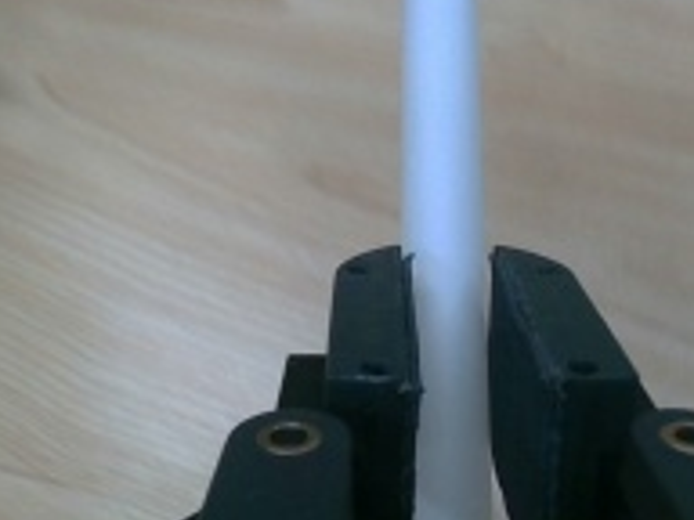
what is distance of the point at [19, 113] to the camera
Approx. 229 mm
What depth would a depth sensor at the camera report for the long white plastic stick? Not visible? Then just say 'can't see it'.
Approx. 104 mm
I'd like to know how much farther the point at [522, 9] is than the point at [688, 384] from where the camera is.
Approx. 59 mm
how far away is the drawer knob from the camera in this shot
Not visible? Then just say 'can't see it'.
can't see it
